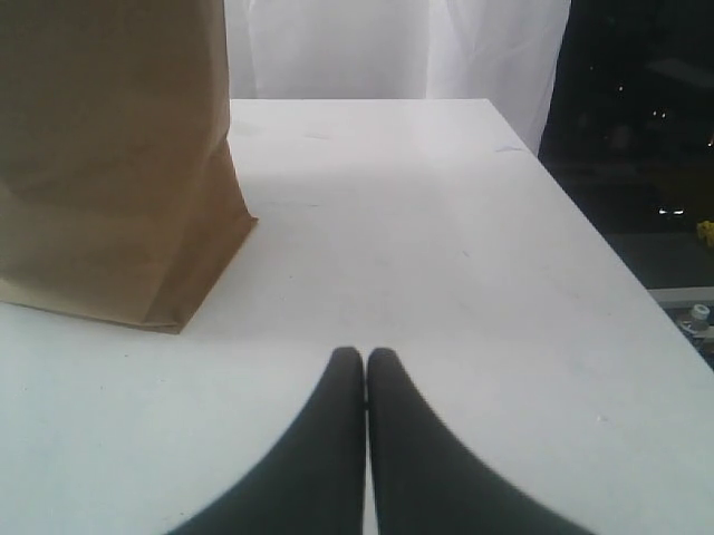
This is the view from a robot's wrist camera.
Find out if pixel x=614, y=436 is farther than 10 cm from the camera yep
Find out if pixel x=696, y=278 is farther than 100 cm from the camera yep
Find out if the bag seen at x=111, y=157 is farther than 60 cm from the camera nope
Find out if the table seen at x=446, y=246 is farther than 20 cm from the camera yep
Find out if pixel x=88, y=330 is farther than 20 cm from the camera yep
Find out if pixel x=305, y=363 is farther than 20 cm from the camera yep
